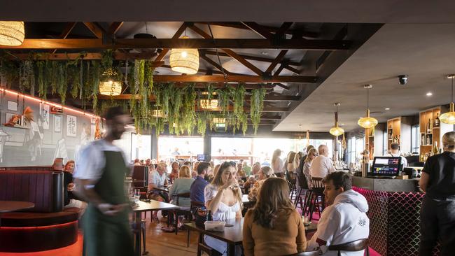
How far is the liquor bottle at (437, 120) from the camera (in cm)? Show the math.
Edges: (437, 112), (436, 126)
Physical size ≈ 38.6 cm
Apparent size = √((437 − 436)² + (126 − 112)²) = 14 px
Focal length ≈ 400 px
Depth = focal length × physical size ÷ apparent size = 400 × 38.6 ÷ 14 = 1102.9 cm
